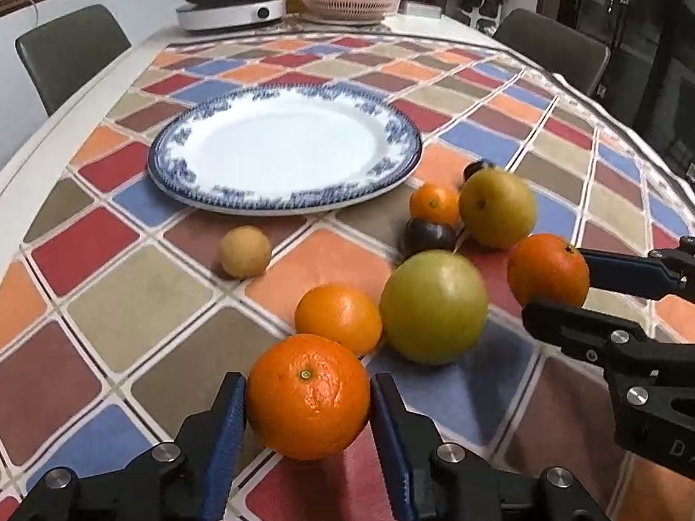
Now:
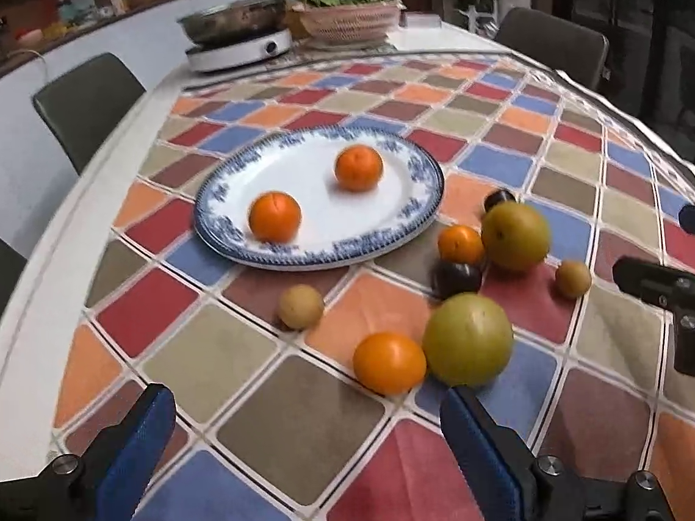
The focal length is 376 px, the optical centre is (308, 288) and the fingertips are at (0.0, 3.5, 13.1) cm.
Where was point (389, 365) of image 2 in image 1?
[337, 323]
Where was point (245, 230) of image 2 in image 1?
[200, 173]
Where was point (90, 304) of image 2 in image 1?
[28, 239]
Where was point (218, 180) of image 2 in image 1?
[181, 125]
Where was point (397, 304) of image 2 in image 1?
[355, 262]
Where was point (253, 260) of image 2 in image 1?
[201, 201]
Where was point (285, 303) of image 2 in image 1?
[227, 247]
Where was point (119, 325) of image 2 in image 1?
[52, 262]
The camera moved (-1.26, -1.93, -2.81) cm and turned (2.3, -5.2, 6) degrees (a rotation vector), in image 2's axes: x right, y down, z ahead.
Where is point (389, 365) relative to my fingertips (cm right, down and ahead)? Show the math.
Match in image 1: (337, 323)
Lens distortion: too large to triangulate
Depth by eye ~ 17.6 cm
Right of the camera = (x - centre x) * depth / focal length = (389 - 308) * 17.6 / 376 = 3.8 cm
Down from the camera = (y - centre y) * depth / focal length = (365 - 288) * 17.6 / 376 = 3.6 cm
From the fingertips = (right, down, depth) - fingertips = (3.8, 3.6, 17.6) - (0.0, 3.5, 13.1) = (3.8, 0.1, 4.5) cm
Between the fingers? no
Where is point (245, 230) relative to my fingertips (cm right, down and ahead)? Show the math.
Match in image 1: (200, 173)
Lens distortion: too large to triangulate
Depth by eye ~ 29.1 cm
Right of the camera = (x - centre x) * depth / focal length = (245 - 308) * 29.1 / 376 = -4.9 cm
Down from the camera = (y - centre y) * depth / focal length = (230 - 288) * 29.1 / 376 = -4.5 cm
From the fingertips = (right, down, depth) - fingertips = (-4.9, -4.5, 29.1) - (0.0, 3.5, 13.1) = (-4.9, -8.0, 16.0) cm
Between the fingers? no
